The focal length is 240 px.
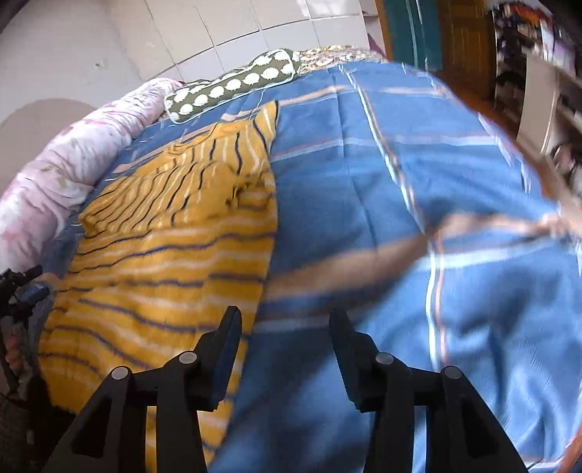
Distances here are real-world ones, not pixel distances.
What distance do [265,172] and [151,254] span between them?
0.15m

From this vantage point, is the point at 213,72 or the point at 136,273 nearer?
the point at 136,273

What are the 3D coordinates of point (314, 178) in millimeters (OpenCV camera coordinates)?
(24, -58, 232)

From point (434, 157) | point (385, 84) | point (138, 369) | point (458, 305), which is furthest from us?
point (385, 84)

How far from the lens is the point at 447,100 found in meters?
0.28

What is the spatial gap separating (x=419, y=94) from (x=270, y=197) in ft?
1.10

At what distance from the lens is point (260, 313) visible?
0.515ft

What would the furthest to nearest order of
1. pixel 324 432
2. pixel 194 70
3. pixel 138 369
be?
pixel 194 70 > pixel 138 369 > pixel 324 432

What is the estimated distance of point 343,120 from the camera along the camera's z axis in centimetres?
31.2

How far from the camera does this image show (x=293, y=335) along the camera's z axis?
14.1 centimetres

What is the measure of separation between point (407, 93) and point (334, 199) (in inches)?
12.17

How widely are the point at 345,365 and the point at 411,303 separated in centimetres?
6.2

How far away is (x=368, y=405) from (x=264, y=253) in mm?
143

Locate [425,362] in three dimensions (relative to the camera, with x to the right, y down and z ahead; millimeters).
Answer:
(76, 69, 104)

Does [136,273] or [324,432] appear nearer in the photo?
[324,432]

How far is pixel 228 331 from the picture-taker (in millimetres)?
85

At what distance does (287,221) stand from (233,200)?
7.0cm

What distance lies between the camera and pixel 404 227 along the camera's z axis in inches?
6.53

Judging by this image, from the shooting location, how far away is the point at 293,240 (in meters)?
0.19

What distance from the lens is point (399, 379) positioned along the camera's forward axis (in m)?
0.06

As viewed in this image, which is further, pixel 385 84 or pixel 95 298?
pixel 385 84

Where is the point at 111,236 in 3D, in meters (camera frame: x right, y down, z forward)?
(-0.270, -0.004, 0.285)

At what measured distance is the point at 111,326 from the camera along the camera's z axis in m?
0.18
